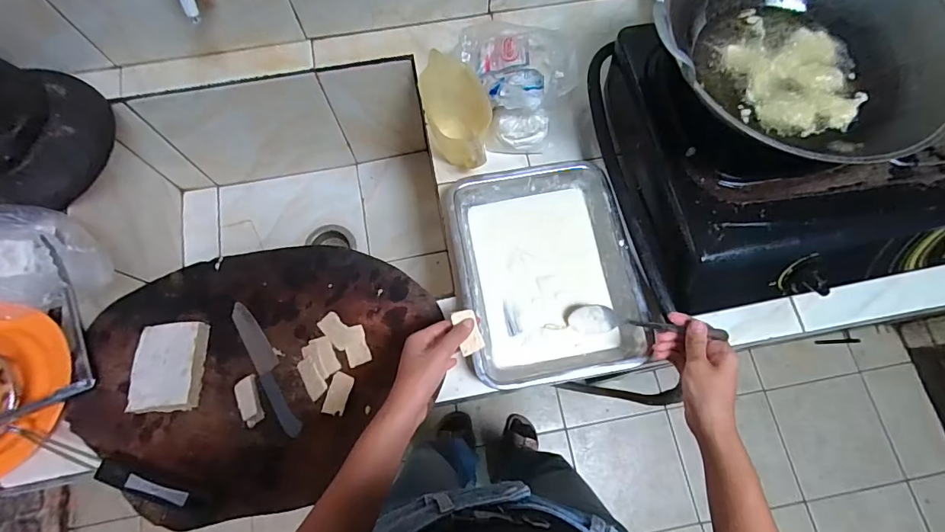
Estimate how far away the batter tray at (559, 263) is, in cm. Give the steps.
Edge pixels: (536, 166), (570, 381)
Physical size across the line of sight ≈ 28.4 cm
Size in the image = √((570 − 536)² + (381 − 166)²) = 218 px
Focal length ≈ 450 px
Depth = focal length × physical size / size in the image = 450 × 28.4 / 218 = 58.6 cm
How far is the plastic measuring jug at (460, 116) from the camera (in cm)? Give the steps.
Edge pixels: (444, 53), (468, 169)
Physical size across the line of sight ≈ 16.7 cm
Size in the image = √((468 − 444)² + (169 − 53)²) = 118 px
Depth = focal length × physical size / size in the image = 450 × 16.7 / 118 = 63.7 cm
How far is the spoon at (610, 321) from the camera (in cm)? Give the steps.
Edge pixels: (566, 323), (726, 331)
Physical size across the line of sight ≈ 19.3 cm
Size in the image = √((726 − 566)² + (331 − 323)²) = 160 px
Depth = focal length × physical size / size in the image = 450 × 19.3 / 160 = 54.3 cm
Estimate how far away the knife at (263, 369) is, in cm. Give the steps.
Edge pixels: (238, 302), (295, 437)
Physical size across the line of sight ≈ 17.5 cm
Size in the image = √((295 − 238)² + (437 − 302)²) = 147 px
Depth = focal length × physical size / size in the image = 450 × 17.5 / 147 = 53.6 cm
